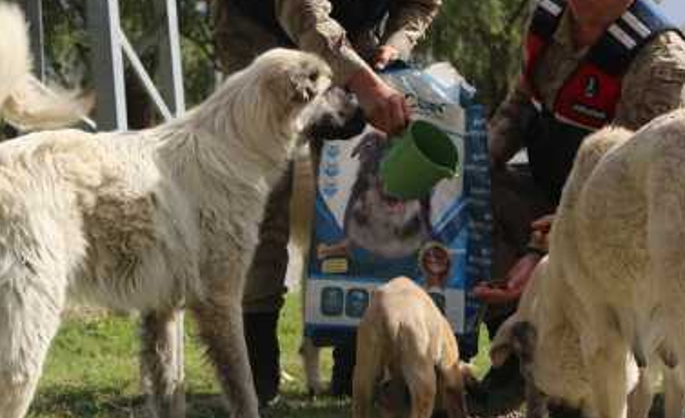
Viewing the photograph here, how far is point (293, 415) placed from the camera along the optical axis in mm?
5704

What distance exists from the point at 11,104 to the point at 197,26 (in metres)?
29.6

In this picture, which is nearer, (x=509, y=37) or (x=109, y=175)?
(x=109, y=175)

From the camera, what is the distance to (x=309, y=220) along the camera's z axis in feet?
20.0

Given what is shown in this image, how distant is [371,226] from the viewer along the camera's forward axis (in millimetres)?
5596

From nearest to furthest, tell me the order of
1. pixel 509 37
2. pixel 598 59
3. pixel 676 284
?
pixel 676 284, pixel 598 59, pixel 509 37

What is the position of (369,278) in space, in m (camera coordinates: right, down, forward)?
(0.14, 0.35, 5.57)

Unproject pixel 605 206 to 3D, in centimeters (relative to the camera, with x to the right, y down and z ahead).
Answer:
(89, -1, 371)

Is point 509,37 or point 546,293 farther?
point 509,37

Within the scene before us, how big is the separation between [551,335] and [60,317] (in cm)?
194

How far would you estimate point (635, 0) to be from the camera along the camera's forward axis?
5.27 metres

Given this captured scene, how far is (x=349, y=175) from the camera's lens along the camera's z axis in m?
5.66

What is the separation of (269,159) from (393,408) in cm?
137

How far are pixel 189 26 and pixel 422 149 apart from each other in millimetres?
29138

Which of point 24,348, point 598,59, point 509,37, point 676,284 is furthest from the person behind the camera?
point 509,37

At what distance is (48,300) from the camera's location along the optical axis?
431 centimetres

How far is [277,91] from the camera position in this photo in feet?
17.7

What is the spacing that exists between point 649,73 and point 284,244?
87.0 inches

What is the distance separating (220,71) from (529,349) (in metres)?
2.61

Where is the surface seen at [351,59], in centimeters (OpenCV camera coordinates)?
(4, -72, 530)

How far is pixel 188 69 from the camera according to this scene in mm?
34323

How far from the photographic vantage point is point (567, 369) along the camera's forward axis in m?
4.45

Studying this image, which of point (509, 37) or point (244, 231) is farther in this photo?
point (509, 37)
